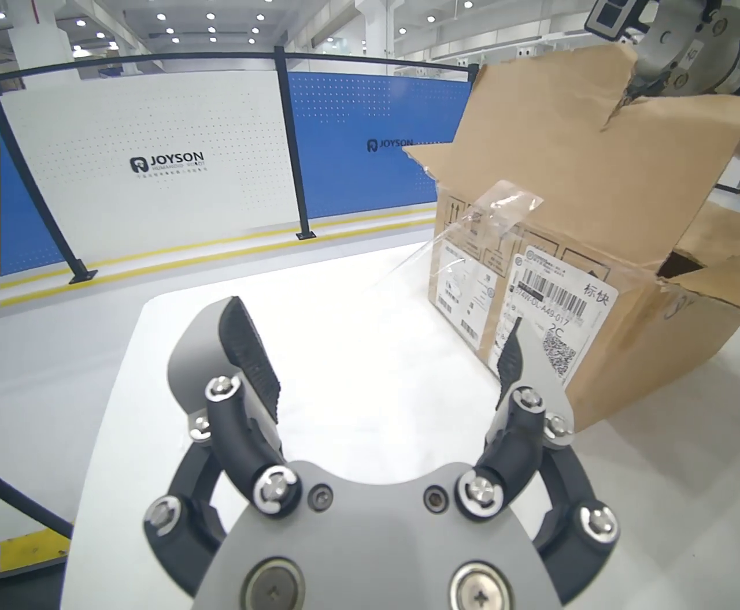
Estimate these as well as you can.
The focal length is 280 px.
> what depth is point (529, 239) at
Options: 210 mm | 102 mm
210 mm
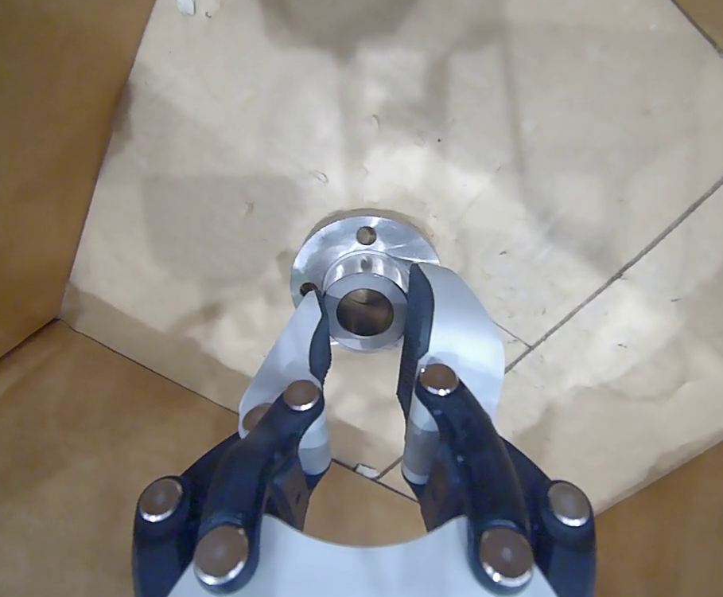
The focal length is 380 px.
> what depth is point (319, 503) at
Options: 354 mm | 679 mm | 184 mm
184 mm
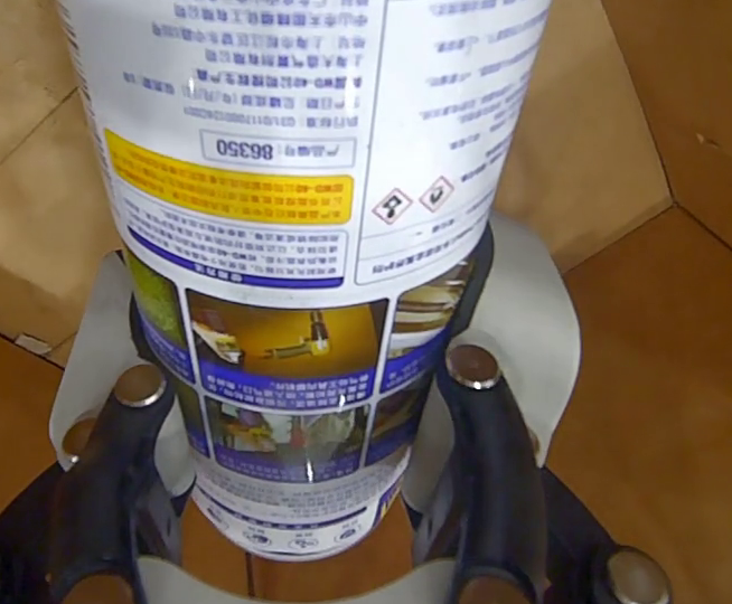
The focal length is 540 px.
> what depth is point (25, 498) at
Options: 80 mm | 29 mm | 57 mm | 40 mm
80 mm
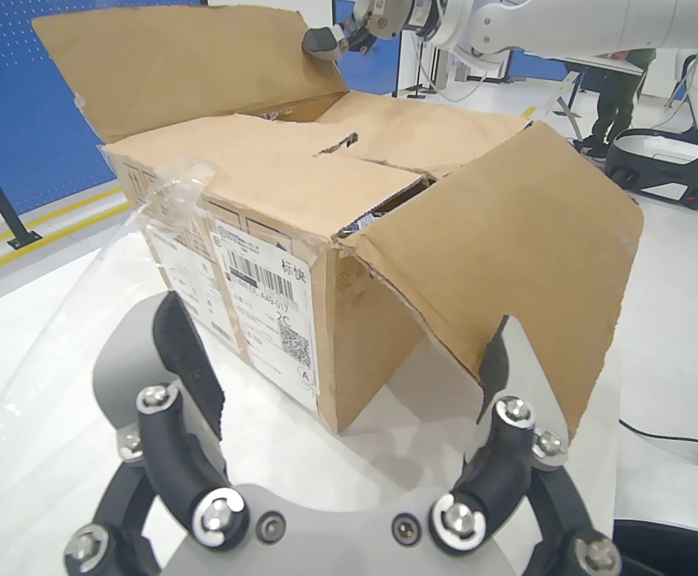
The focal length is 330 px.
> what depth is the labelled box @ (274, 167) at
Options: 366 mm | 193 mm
193 mm
